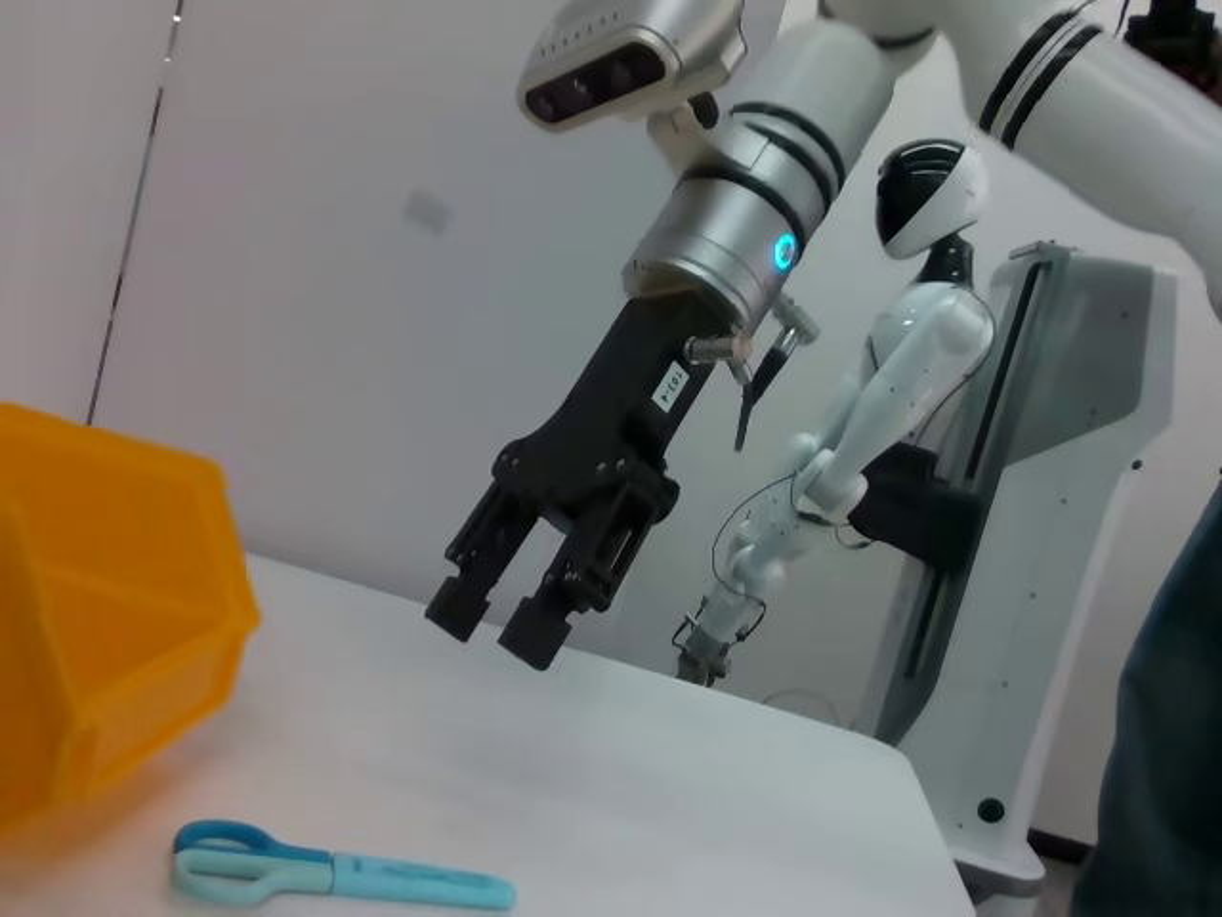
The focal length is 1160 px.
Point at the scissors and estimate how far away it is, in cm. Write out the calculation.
Location: (333, 875)
Edge pixels: (174, 859), (513, 887)
Span in the image = sqrt((513 - 174)^2 + (887 - 859)^2) = 340 px
Real span: about 12.1 cm
Distance = focal length * real span / span in the image = 1160 * 12.1 / 340 = 41.3 cm
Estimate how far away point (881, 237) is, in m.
2.049
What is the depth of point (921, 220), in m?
1.986
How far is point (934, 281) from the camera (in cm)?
200.4
